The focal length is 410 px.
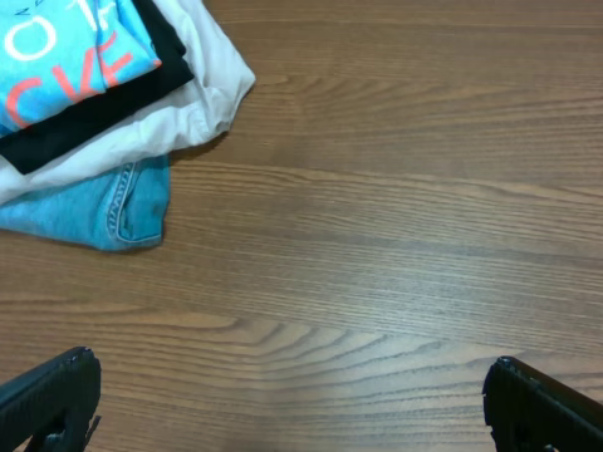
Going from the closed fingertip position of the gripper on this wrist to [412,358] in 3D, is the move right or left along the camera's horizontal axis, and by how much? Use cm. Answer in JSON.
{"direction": "right", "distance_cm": 9.9}

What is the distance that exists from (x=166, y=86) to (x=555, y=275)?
1.302 feet

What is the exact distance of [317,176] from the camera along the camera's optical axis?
0.426m

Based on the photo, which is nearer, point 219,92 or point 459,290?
point 459,290

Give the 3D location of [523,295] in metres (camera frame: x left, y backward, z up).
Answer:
(-0.200, -0.369, -0.063)

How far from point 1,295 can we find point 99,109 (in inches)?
8.31

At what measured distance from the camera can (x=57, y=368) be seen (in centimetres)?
7.9

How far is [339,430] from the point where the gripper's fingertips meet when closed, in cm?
27.9

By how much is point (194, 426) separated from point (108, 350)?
10.6 cm

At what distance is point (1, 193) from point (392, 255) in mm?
375

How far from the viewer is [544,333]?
1.168 ft

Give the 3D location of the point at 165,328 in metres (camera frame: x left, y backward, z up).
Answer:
(0.126, -0.375, -0.095)

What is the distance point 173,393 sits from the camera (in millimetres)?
354

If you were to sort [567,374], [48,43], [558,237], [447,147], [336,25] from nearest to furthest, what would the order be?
[48,43]
[567,374]
[558,237]
[447,147]
[336,25]

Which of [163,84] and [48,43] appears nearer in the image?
[48,43]

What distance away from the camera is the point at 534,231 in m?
0.390

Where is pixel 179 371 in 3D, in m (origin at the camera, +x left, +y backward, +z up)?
(0.109, -0.360, -0.129)

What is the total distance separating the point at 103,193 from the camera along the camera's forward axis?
0.391 m

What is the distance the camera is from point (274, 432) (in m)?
0.338

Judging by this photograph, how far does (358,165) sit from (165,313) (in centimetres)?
24.2

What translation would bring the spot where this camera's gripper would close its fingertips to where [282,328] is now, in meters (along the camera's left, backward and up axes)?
(0.015, -0.275, -0.059)

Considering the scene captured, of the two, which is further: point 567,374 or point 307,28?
point 307,28

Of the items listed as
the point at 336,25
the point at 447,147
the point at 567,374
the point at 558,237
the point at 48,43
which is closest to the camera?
the point at 48,43

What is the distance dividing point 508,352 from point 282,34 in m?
0.428

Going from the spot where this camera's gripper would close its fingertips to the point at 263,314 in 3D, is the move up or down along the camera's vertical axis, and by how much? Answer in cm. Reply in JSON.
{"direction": "down", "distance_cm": 4.8}

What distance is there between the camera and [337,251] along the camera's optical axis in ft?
1.294

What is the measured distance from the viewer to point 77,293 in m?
0.393
